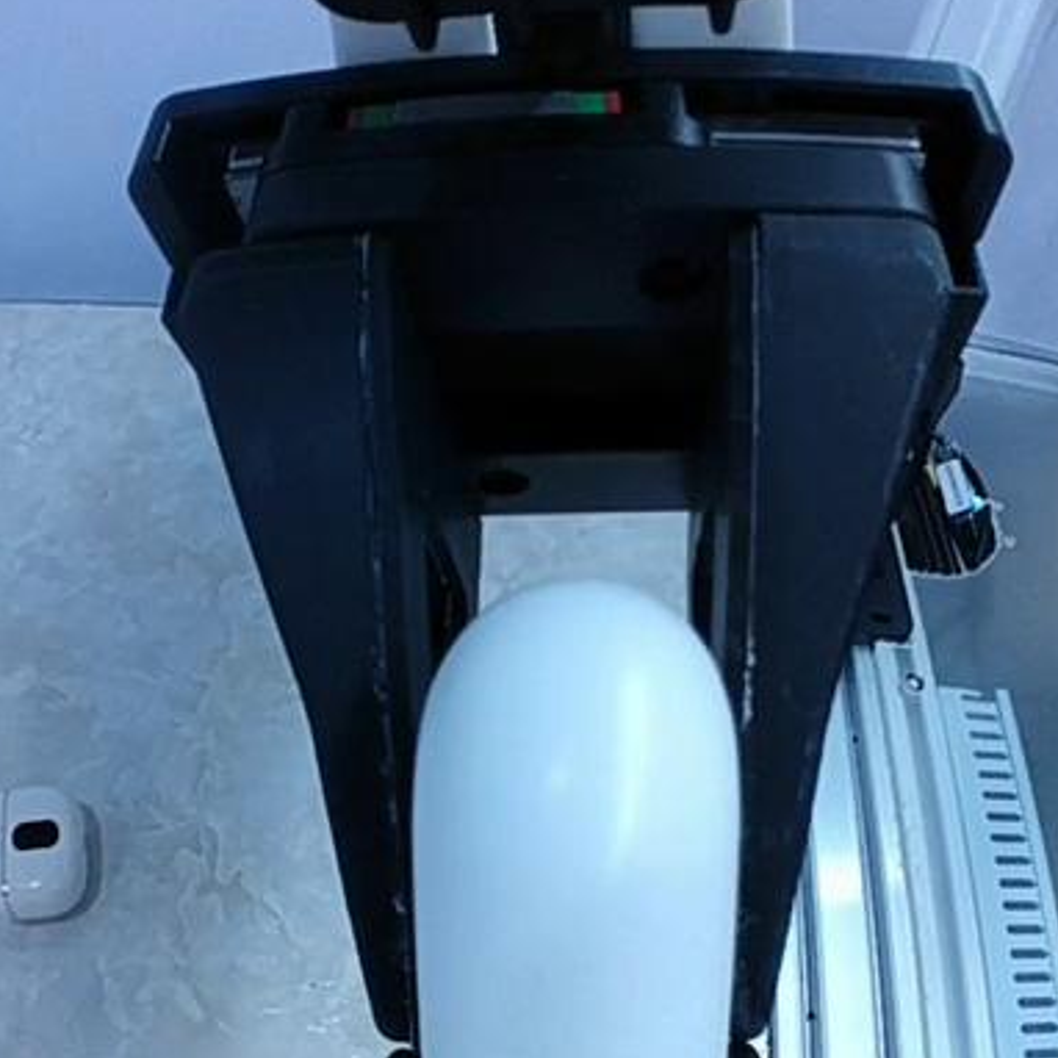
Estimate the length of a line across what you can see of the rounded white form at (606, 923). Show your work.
True size: about 2.1 cm
Edge pixels: (416, 923), (735, 923)
Apparent size = 735 - 416 = 319 px
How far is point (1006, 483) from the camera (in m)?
0.548
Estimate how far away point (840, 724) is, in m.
0.417
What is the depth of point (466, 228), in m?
0.088
